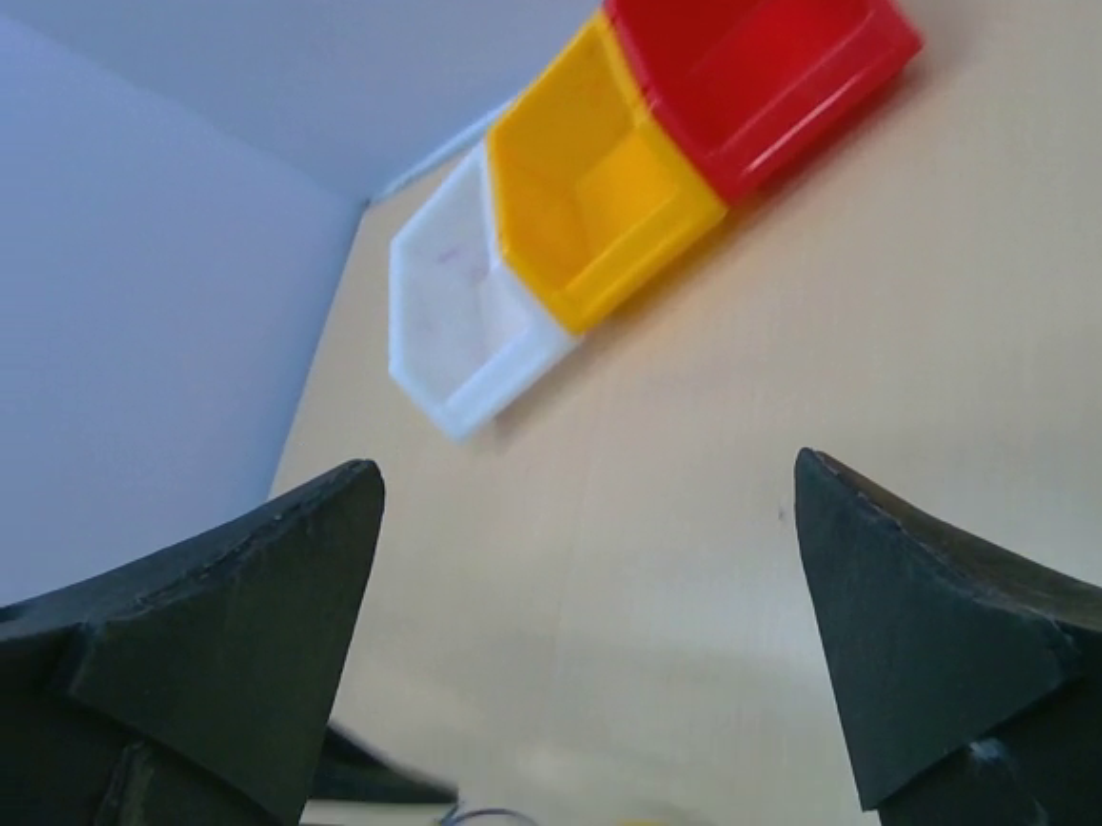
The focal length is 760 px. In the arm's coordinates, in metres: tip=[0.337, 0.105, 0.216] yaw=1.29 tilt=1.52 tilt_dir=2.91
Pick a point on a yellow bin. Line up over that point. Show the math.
Yellow bin: at (602, 202)
Going straight down, the gripper lands at: (982, 661)
Error right in the image: about -0.162 m
Error up in the image: about 0.345 m
Image right, in the arm's axes = (cos(yaw), sin(yaw)) = (cos(1.29), sin(1.29)) = (0.277, 0.961)
Image up, in the arm's axes = (-sin(yaw), cos(yaw)) = (-0.961, 0.277)
Move = error right * image right + error up * image up = -0.162 * (0.277, 0.961) + 0.345 * (-0.961, 0.277) = (-0.376, -0.060) m
Goal = tip + move = (0.337, 0.105) + (-0.376, -0.060) = (-0.039, 0.045) m
Distance to move = sqrt((-0.376)^2 + (-0.060)^2) = 0.381 m
Lined up already (within 0.02 m)? 0.381 >= 0.02, so no
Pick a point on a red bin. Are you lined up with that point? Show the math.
Red bin: at (754, 21)
Going straight down, the gripper lands at: (982, 661)
Error right in the image: about -0.020 m
Error up in the image: about 0.408 m
Image right, in the arm's axes = (cos(yaw), sin(yaw)) = (cos(1.29), sin(1.29)) = (0.277, 0.961)
Image up, in the arm's axes = (-sin(yaw), cos(yaw)) = (-0.961, 0.277)
Move = error right * image right + error up * image up = -0.020 * (0.277, 0.961) + 0.408 * (-0.961, 0.277) = (-0.398, 0.094) m
Goal = tip + move = (0.337, 0.105) + (-0.398, 0.094) = (-0.061, 0.199) m
Distance to move = sqrt((-0.398)^2 + 0.094^2) = 0.409 m
Lined up (within 0.02 m)? 0.409 >= 0.02, so no
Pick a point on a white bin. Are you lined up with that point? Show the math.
White bin: at (476, 339)
Going straight down, the gripper lands at: (982, 661)
Error right in the image: about -0.297 m
Error up in the image: about 0.292 m
Image right, in the arm's axes = (cos(yaw), sin(yaw)) = (cos(1.29), sin(1.29)) = (0.277, 0.961)
Image up, in the arm's axes = (-sin(yaw), cos(yaw)) = (-0.961, 0.277)
Move = error right * image right + error up * image up = -0.297 * (0.277, 0.961) + 0.292 * (-0.961, 0.277) = (-0.363, -0.205) m
Goal = tip + move = (0.337, 0.105) + (-0.363, -0.205) = (-0.026, -0.100) m
Distance to move = sqrt((-0.363)^2 + (-0.205)^2) = 0.417 m
Lined up (within 0.02 m)? 0.417 >= 0.02, so no
